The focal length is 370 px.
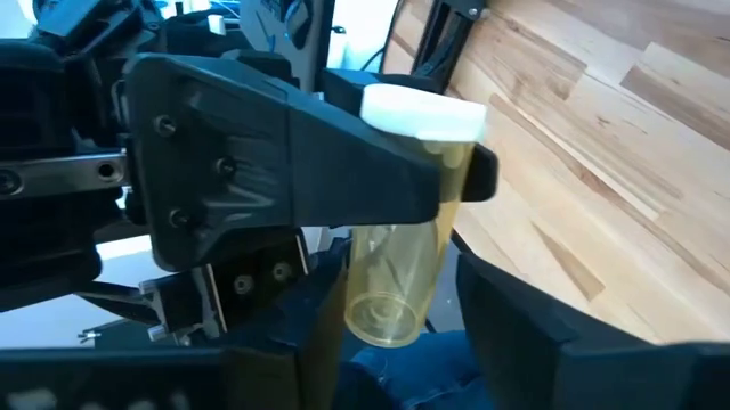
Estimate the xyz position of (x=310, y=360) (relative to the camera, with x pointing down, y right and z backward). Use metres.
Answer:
(0.027, -0.011, -0.064)

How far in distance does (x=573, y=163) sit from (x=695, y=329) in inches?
7.87

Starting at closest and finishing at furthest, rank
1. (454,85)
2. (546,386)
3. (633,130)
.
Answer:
(546,386)
(633,130)
(454,85)

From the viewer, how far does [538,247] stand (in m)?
0.49

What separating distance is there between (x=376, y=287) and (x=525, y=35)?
44.3 centimetres

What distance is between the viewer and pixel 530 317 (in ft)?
0.22

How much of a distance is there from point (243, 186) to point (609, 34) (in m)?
0.41

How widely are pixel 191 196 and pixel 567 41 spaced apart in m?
0.44

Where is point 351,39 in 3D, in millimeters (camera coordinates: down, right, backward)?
(-353, -44, -780)

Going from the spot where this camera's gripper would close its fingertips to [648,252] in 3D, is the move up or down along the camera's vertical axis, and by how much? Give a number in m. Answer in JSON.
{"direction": "down", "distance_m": 0.029}

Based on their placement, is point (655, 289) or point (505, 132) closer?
point (655, 289)

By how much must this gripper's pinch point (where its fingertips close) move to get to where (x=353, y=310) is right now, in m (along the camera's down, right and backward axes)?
(0.015, -0.017, -0.009)

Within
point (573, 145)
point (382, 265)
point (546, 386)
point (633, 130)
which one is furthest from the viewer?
point (573, 145)

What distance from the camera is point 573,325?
64 mm

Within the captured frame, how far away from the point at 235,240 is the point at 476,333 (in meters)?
0.08

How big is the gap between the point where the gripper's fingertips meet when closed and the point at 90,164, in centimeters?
10.3

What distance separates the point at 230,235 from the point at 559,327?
0.10 m

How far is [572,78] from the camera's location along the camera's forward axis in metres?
0.41

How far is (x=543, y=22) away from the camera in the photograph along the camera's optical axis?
42.1cm

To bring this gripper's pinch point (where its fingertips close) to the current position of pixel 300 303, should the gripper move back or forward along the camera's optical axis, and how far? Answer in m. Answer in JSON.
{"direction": "back", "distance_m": 0.036}

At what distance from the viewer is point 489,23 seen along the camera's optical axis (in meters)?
0.48

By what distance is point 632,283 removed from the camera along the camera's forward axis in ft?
1.29

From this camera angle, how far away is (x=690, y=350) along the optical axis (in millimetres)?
37

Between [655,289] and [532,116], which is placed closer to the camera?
[655,289]

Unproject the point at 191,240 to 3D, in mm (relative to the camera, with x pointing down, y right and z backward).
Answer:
(11, -57, -116)

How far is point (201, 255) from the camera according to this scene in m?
0.12

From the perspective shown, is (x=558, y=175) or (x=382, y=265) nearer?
(x=382, y=265)
